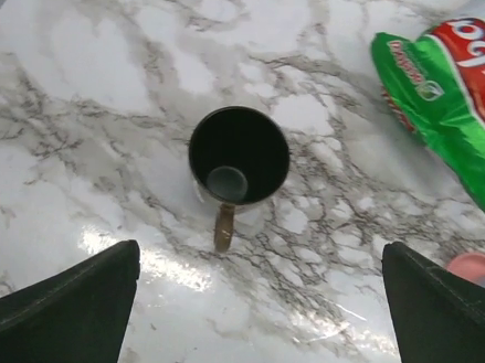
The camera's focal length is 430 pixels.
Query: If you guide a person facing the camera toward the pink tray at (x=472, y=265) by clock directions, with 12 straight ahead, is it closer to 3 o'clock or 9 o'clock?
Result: 9 o'clock
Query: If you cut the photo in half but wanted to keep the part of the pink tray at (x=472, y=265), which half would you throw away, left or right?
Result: Left
